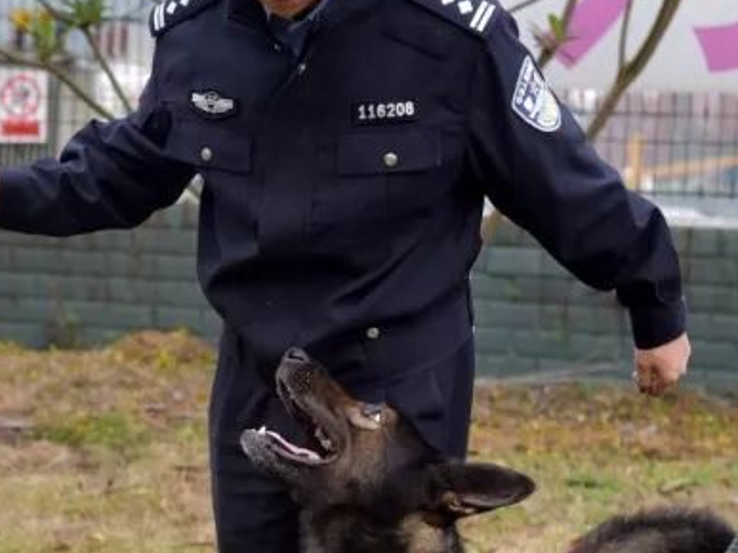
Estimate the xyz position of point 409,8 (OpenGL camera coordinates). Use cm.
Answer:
(7, 46, -352)

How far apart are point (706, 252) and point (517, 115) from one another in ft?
20.6

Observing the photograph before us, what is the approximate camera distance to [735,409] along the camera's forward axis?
31.5ft

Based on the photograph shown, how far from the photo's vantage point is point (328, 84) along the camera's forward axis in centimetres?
351

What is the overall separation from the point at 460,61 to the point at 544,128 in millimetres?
186

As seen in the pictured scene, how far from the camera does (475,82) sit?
355cm

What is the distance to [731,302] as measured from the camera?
969cm

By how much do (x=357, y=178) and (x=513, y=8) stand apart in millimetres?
5923

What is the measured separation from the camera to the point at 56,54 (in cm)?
879

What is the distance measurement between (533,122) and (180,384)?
6.34 metres

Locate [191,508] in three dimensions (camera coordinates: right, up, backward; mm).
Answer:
(-683, -896, -7752)

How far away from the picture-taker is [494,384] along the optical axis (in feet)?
32.3

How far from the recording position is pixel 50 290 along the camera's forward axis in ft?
34.6

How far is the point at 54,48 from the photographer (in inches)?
338

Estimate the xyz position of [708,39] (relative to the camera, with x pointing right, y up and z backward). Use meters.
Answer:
(1.59, 1.11, -9.90)

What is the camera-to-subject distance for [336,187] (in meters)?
3.50
